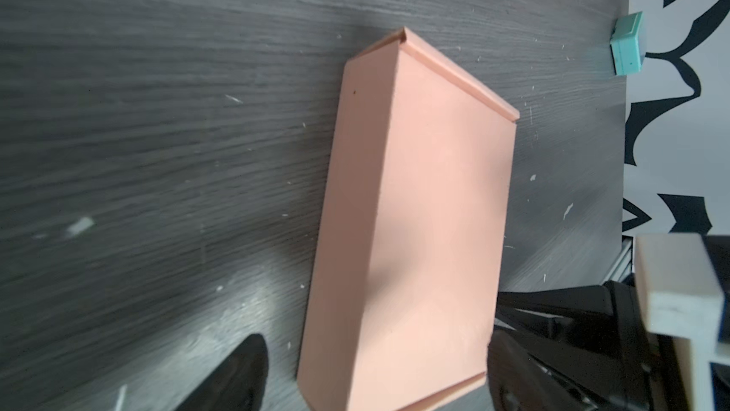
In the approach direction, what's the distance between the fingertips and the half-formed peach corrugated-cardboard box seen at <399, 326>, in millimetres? 22mm
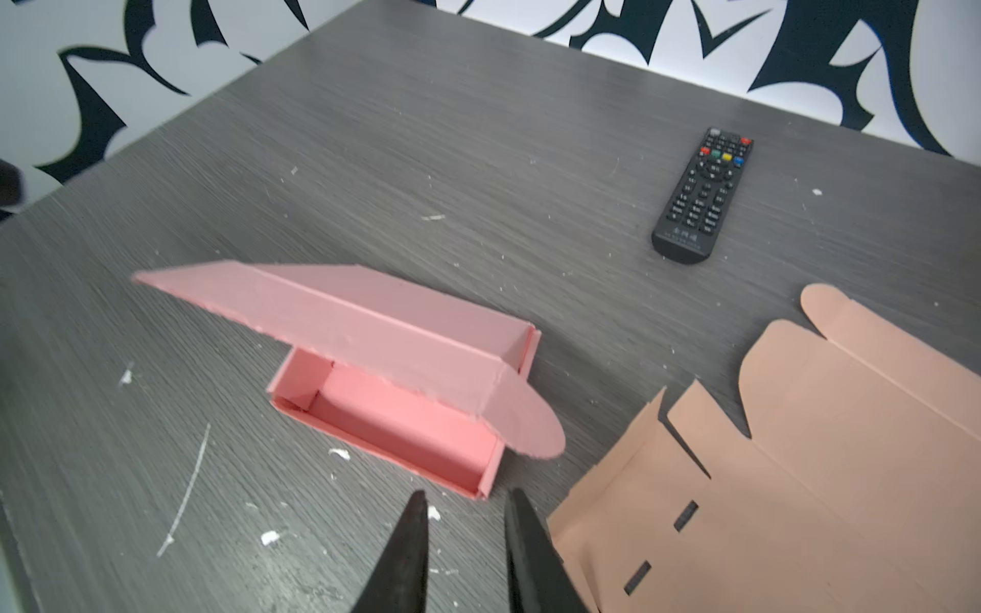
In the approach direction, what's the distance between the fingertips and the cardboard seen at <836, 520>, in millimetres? 63mm
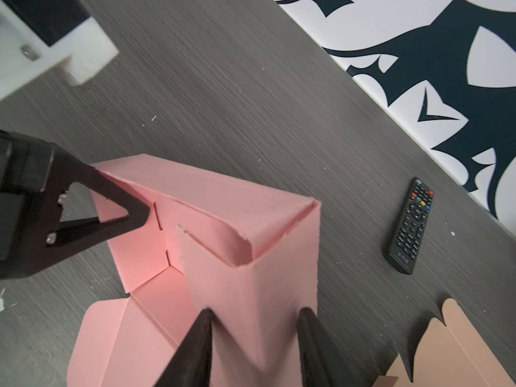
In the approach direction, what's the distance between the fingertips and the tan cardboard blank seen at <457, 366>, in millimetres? 124mm
